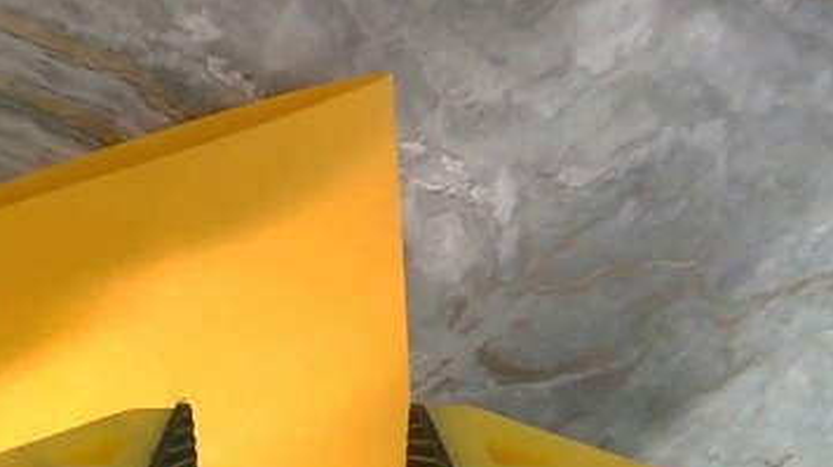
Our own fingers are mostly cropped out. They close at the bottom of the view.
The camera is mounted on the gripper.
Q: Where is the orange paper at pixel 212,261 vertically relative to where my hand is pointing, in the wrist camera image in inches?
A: up: 0.1 inches
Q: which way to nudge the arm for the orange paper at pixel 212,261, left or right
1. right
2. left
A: 2
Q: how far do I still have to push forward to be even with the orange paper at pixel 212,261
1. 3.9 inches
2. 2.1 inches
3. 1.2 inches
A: 3
